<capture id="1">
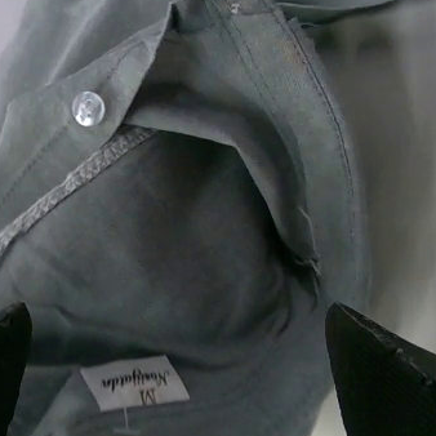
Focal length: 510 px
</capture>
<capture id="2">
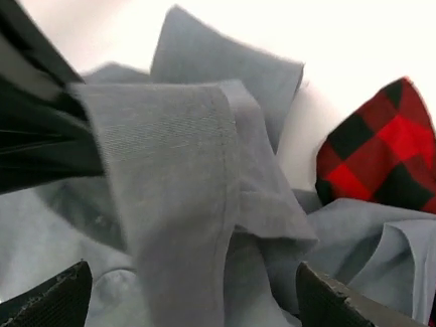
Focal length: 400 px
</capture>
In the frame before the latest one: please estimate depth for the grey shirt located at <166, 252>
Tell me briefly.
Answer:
That's 17cm.
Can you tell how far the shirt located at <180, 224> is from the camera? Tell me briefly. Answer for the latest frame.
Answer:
Approximately 14cm.
